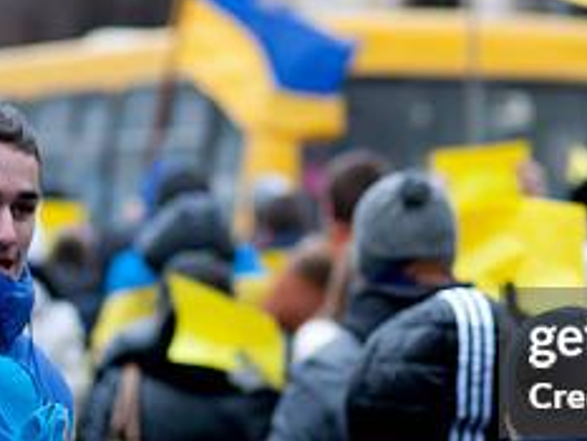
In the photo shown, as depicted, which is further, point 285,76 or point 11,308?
point 285,76

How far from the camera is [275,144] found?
13067 millimetres

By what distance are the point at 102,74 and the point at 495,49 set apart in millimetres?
3328

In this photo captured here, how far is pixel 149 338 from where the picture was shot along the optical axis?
5.90 meters

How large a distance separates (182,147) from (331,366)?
9.77 metres

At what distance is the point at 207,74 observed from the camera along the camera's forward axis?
1217cm

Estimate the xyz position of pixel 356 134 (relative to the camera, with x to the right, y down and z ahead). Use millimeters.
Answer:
(406, -552, 13902)

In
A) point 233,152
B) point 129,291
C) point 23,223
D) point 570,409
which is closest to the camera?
point 570,409

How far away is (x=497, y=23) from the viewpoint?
47.0ft

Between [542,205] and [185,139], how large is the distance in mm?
8874

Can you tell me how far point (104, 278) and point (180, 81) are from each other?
451 centimetres

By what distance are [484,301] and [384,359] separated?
218mm

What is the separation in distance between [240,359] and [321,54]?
578cm

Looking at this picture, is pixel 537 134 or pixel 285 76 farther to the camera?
pixel 537 134

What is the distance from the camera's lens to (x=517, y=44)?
1435 centimetres

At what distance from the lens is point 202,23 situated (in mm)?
12070

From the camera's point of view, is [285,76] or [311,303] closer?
[311,303]

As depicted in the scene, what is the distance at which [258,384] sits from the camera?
599 centimetres

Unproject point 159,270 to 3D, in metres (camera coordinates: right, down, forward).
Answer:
(-0.43, 0.16, 6.90)

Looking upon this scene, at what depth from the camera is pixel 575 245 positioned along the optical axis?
5.85 m

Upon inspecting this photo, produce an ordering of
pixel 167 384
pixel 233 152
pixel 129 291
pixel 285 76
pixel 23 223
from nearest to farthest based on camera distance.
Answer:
pixel 23 223 < pixel 167 384 < pixel 129 291 < pixel 285 76 < pixel 233 152

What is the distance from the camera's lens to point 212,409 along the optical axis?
5.86m

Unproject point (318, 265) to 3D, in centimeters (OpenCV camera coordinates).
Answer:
(8, 14, 661)
